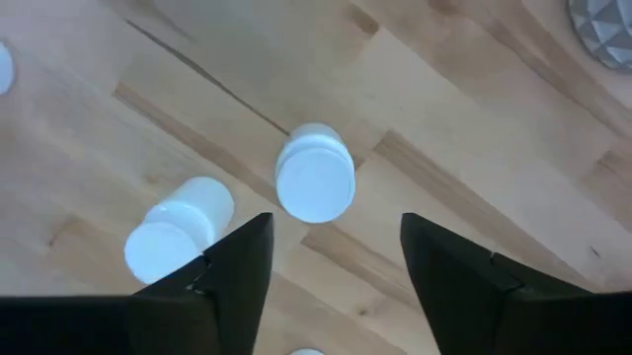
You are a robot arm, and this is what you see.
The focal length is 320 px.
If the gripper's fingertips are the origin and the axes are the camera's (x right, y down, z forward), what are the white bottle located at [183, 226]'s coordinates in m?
-0.074, 0.006, 0.045

